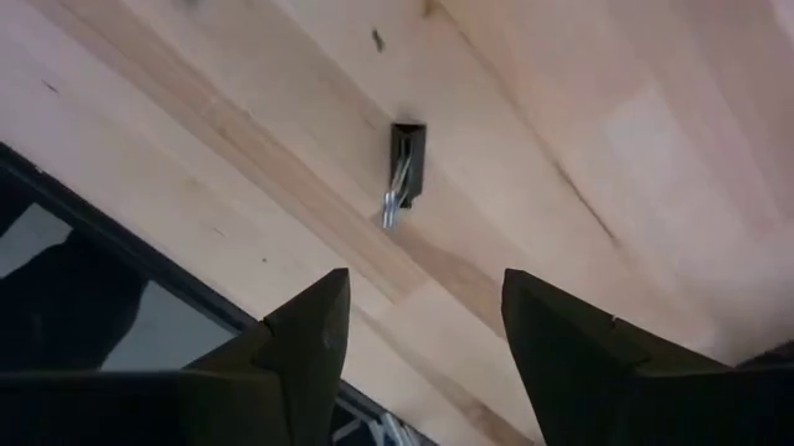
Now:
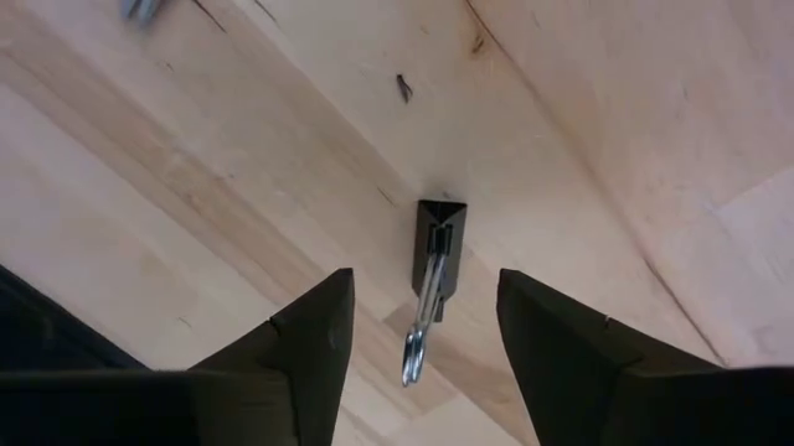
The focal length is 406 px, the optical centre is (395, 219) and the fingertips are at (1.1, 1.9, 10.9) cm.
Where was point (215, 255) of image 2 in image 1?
[242, 175]
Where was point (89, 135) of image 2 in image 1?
[146, 84]
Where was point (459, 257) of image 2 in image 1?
[423, 165]
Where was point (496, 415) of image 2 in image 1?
[458, 294]
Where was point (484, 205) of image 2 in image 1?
[440, 126]
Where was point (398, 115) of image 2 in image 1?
[375, 61]
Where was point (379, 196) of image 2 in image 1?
[363, 122]
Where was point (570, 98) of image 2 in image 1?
[494, 46]
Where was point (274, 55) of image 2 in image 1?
[284, 17]
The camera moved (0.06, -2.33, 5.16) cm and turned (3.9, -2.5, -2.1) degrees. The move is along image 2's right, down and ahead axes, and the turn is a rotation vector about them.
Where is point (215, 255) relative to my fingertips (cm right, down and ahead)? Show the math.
Same point in image 1: (242, 175)
Lens distortion: small
Corrected for the turn = (242, 175) rotated by (-3.9, 2.5, 2.1) degrees = (264, 198)
Disparity in y = 198 - 255 = -57 px
Pixels from centre = 198 - 219 = -21 px
Depth = (focal length * move down - pixels from centre * move ahead) / disparity = (406 * (-2.33) - (-21) * 5.16) / (-57) = (-945.98 - (-108.36)) / (-57) = -837.62 / (-57) = 14.7 cm
Right of the camera = (x - centre x) * depth / focal length = (215 - 395) * 14.7 / 406 = -6.5 cm
Down from the camera = (y - centre y) * depth / focal length = (255 - 219) * 14.7 / 406 = 1.3 cm
Offset = (right, down, depth) - fingertips = (-6.5, 1.3, 14.7) - (1.1, 1.9, 10.9) = (-7.6, -0.6, 3.8) cm
Is that point where the fingertips would close? no
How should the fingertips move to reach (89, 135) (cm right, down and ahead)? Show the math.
Same point in image 1: (146, 84)
Lens distortion: small
Corrected for the turn = (146, 84) rotated by (-3.9, 2.5, 2.1) degrees = (179, 109)
Disparity in x = 179 - 89 = 90 px
Pixels from centre = 179 - 395 = -216 px
Depth = (focal length * move right - pixels from centre * move ahead) / disparity = (406 * 0.06 - (-216) * 5.16) / 90 = (24.36 - (-1114.56)) / 90 = 1138.92 / 90 = 12.7 cm
Right of the camera = (x - centre x) * depth / focal length = (89 - 395) * 12.7 / 406 = -9.6 cm
Down from the camera = (y - centre y) * depth / focal length = (135 - 219) * 12.7 / 406 = -2.6 cm
Offset = (right, down, depth) - fingertips = (-9.6, -2.6, 12.7) - (1.1, 1.9, 10.9) = (-10.7, -4.5, 1.8) cm
Is that point where the fingertips would close? no
